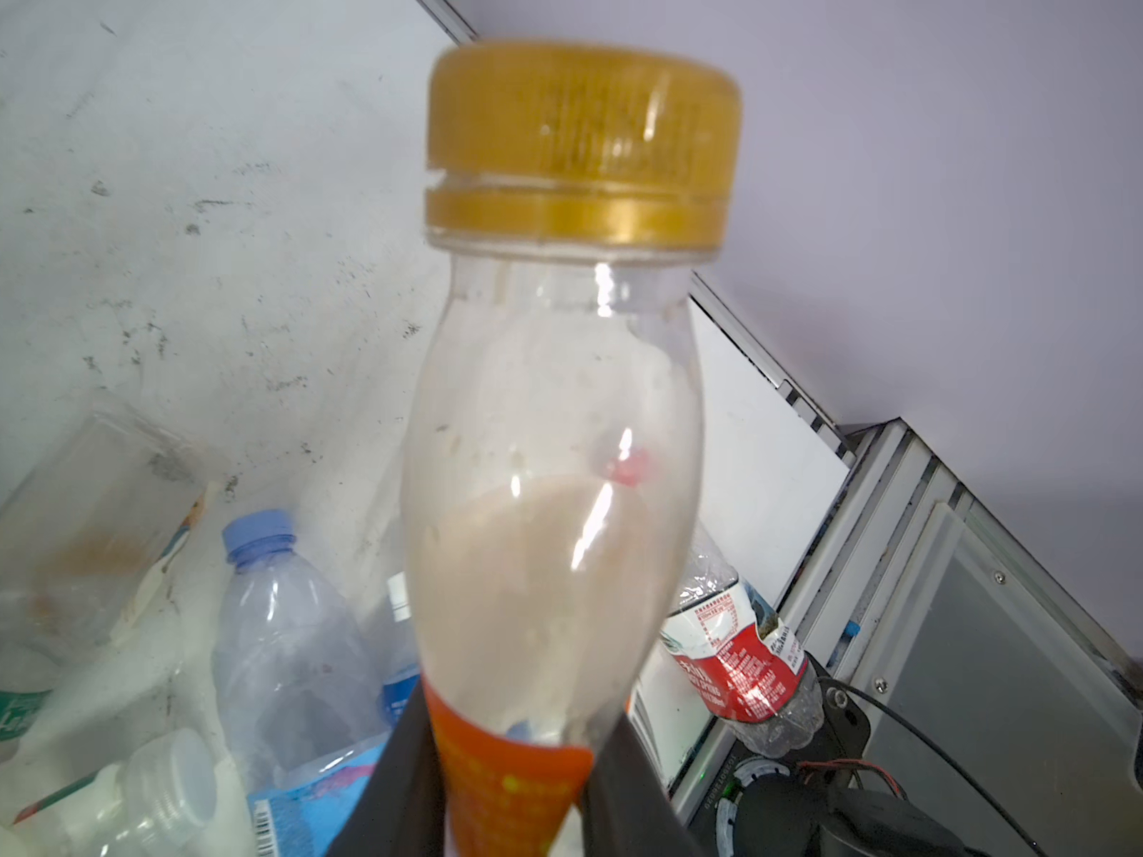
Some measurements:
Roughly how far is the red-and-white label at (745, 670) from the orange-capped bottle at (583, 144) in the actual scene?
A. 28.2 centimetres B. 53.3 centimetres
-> A. 28.2 centimetres
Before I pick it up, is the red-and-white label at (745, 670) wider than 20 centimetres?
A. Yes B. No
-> B. No
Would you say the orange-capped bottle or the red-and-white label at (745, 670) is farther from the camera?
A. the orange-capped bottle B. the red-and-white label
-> B. the red-and-white label
